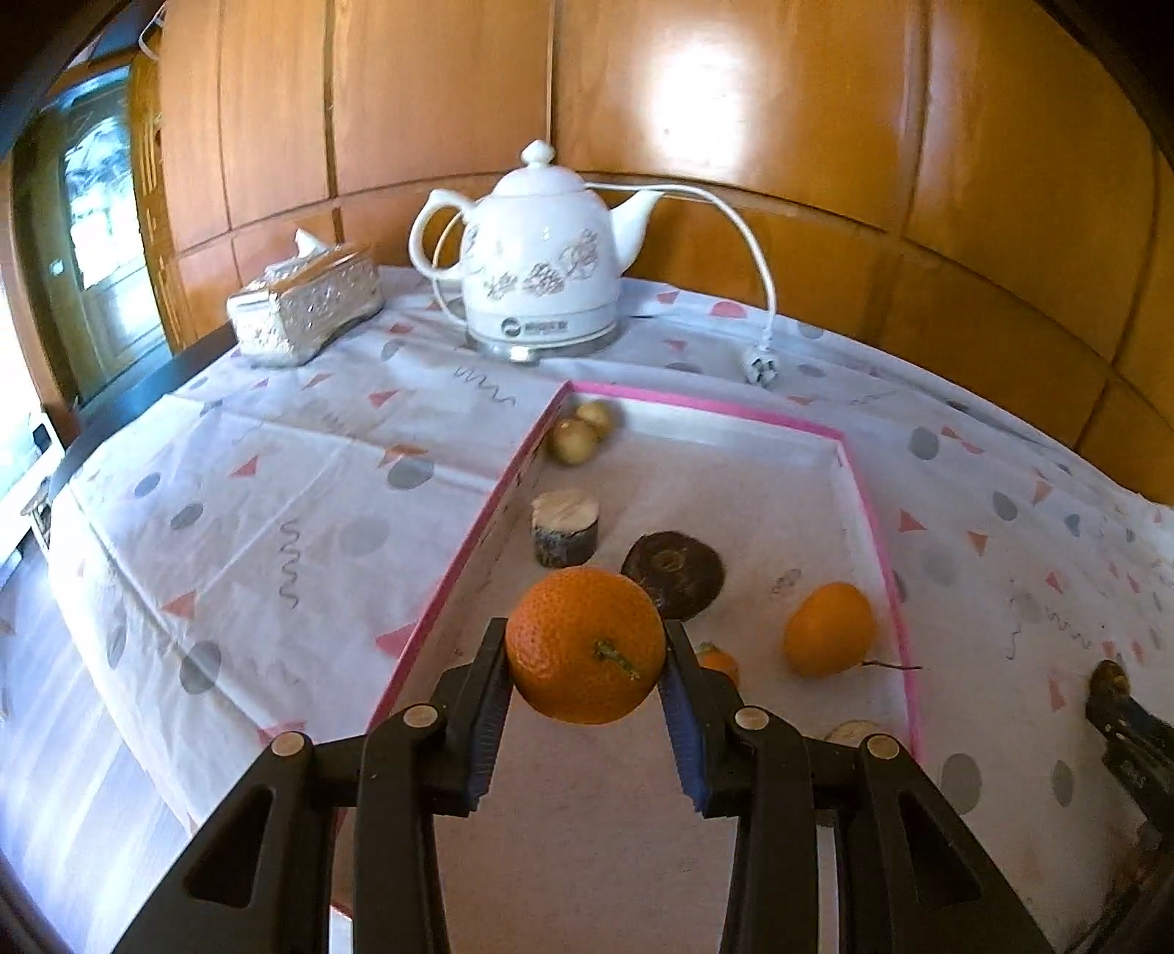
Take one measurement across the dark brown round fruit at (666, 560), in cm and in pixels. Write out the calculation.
Actual size ~ 4.1 cm
Opposite edges: (644, 535), (708, 606)
Apparent size = sqrt((708 - 644)**2 + (606 - 535)**2) = 96 px
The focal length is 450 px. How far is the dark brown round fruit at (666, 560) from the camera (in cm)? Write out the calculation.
Distance = focal length * actual size / apparent size = 450 * 4.1 / 96 = 19.2 cm
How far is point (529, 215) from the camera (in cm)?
30.4
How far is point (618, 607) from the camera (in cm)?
10.0
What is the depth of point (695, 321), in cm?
43.3
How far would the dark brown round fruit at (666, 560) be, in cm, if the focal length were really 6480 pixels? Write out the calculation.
Distance = focal length * actual size / apparent size = 6480 * 4.1 / 96 = 276.7 cm
